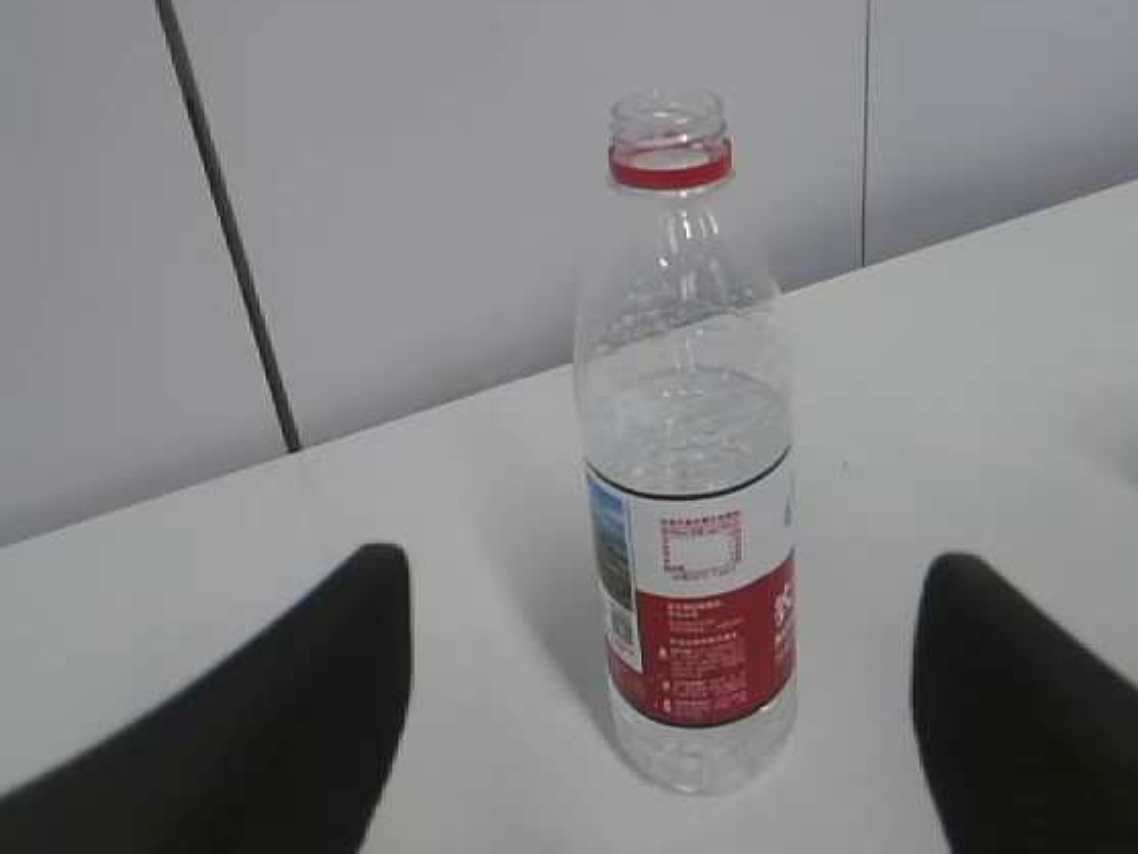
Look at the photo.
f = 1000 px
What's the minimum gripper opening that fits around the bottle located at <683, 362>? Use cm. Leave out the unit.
5.5
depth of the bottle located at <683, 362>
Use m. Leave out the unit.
0.250
